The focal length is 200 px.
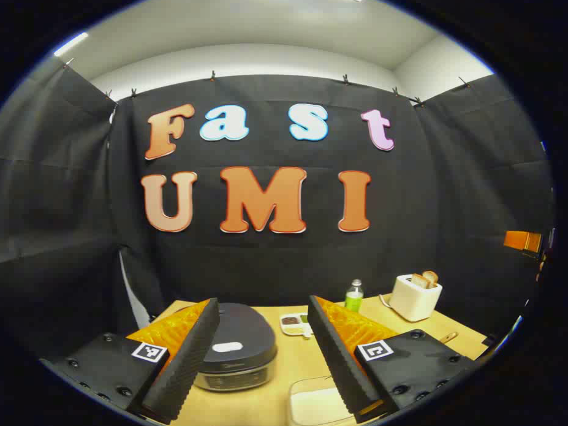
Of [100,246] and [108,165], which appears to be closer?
[100,246]

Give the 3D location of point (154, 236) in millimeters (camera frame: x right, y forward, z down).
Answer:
(-647, 820, 136)

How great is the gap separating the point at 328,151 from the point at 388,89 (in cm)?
77.0

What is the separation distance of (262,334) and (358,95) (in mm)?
1238

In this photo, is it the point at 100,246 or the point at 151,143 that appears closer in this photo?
the point at 100,246

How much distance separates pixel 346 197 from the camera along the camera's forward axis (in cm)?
81.6

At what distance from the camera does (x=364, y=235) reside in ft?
2.722

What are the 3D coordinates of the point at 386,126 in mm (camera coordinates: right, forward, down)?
(570, 865, -525)

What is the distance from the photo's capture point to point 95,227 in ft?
2.055

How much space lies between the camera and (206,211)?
2.648 feet

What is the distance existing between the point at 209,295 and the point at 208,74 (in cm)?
134.0

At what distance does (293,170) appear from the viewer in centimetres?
79.2

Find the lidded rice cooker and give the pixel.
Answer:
[234, 345]

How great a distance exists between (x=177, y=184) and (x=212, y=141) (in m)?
0.275

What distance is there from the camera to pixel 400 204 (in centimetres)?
85.0

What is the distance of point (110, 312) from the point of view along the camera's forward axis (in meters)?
0.602

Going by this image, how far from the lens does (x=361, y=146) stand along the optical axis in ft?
2.748
